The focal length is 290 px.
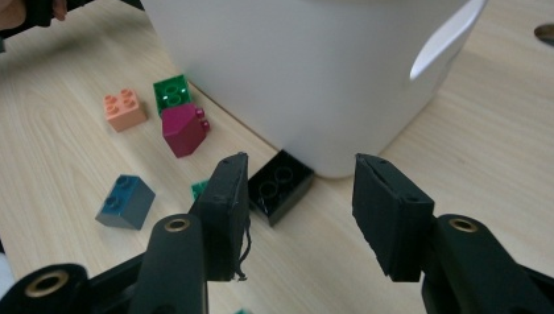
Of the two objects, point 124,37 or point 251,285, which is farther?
point 124,37

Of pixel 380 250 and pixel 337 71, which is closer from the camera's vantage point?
pixel 380 250

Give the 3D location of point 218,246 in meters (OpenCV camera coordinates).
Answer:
(-0.015, 0.023, 0.073)

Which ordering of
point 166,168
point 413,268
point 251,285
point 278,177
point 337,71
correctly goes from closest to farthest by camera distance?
point 413,268 < point 337,71 < point 251,285 < point 278,177 < point 166,168

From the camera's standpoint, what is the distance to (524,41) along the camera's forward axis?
0.303 meters

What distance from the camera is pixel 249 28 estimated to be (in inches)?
5.80

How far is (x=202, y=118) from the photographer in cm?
25.7

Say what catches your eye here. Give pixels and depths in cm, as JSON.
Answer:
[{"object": "magenta sloped brick", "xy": [184, 129], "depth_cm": 23.4}, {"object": "green brick", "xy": [172, 93], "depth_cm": 27.2}, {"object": "dark blue brick", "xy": [124, 201], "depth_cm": 20.0}, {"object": "black brick", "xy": [281, 185], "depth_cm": 20.6}, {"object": "orange brick", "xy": [123, 110], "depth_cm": 26.9}]

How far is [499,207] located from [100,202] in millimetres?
304

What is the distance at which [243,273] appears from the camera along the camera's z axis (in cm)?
18.7

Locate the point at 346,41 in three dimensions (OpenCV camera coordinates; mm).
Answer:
(28, -46, 114)

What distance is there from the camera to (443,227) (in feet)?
0.215

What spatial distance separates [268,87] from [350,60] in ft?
0.219

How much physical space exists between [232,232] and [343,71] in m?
0.089

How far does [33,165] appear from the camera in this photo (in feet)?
0.866

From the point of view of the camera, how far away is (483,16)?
0.335 m

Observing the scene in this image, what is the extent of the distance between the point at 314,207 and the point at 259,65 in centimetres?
11.1

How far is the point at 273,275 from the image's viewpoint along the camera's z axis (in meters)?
0.190
